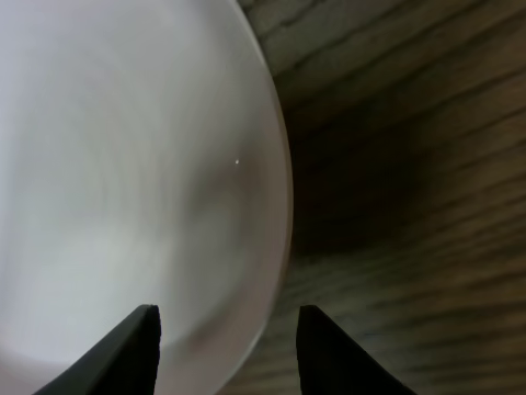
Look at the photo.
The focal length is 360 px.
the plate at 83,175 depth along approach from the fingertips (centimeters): 5
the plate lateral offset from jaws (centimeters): 5 left
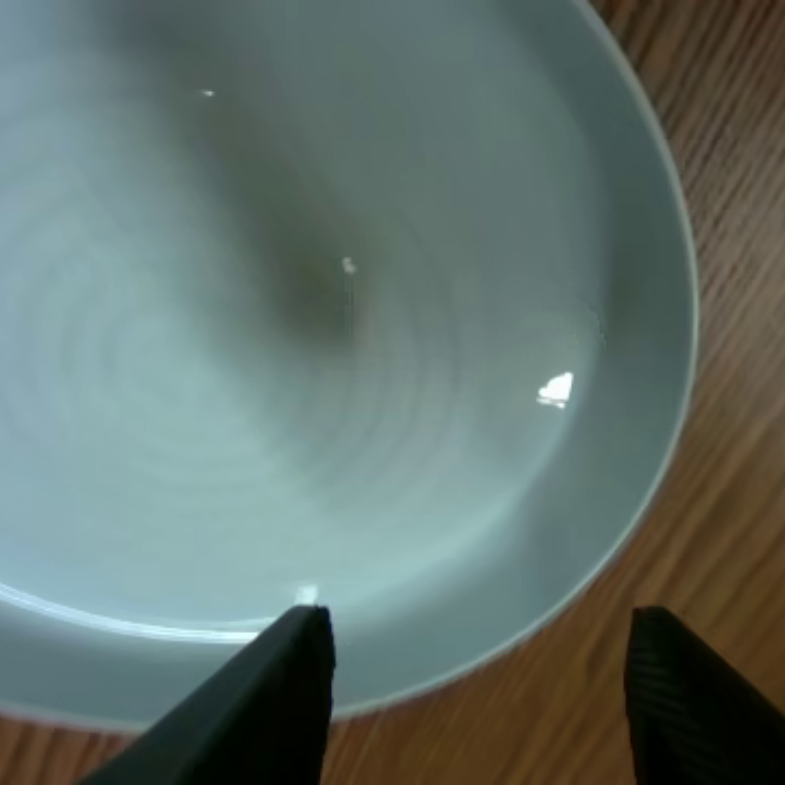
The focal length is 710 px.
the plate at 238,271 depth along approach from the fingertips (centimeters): 6
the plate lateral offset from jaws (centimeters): 4 left
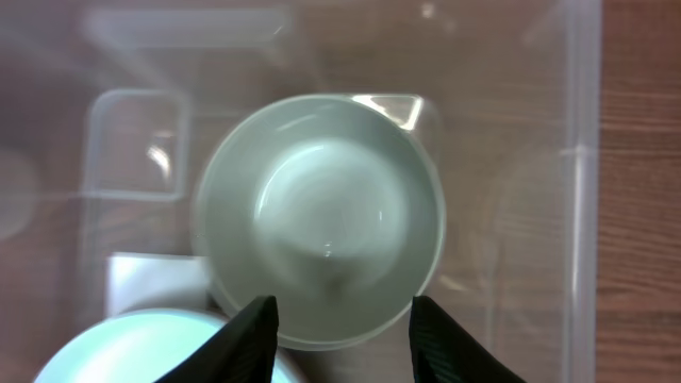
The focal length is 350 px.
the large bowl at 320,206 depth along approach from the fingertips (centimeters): 13
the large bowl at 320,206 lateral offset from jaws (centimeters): 1 left
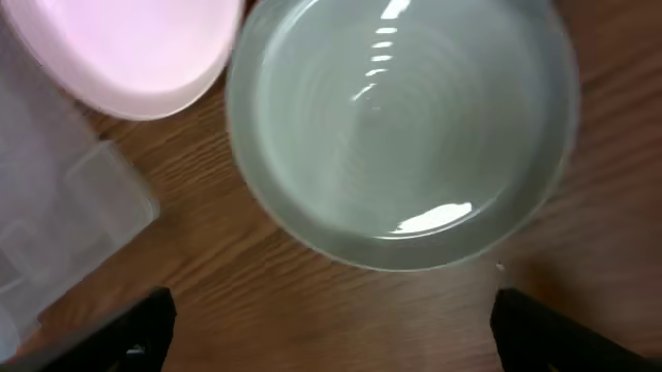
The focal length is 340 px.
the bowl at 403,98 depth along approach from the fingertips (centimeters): 13
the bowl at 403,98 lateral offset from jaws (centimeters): 4 right
